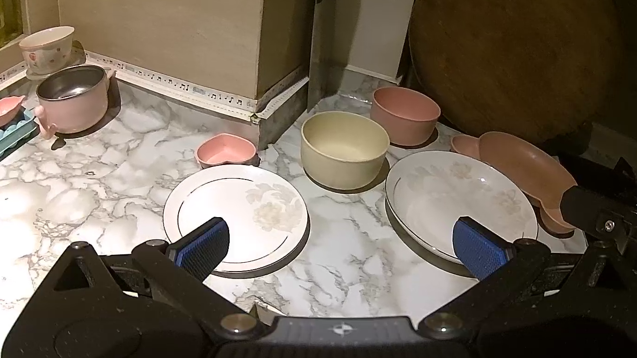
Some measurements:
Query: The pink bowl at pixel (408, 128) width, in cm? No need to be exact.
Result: about 10 cm
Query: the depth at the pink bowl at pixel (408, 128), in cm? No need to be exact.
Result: about 51 cm
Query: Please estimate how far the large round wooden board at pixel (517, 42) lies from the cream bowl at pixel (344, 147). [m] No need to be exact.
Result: about 0.33 m
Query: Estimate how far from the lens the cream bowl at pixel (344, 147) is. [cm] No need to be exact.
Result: about 50 cm
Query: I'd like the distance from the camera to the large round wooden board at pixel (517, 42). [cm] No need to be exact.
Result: about 50 cm
